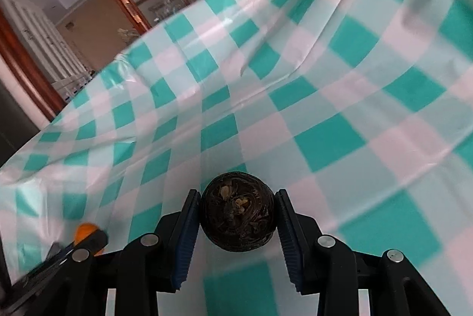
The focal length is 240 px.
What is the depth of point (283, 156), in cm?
22.6
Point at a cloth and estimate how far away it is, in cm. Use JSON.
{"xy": [349, 99], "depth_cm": 23.2}
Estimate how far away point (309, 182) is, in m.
0.188
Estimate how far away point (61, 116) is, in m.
0.512
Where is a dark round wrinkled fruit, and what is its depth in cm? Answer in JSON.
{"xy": [236, 211], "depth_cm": 10.7}
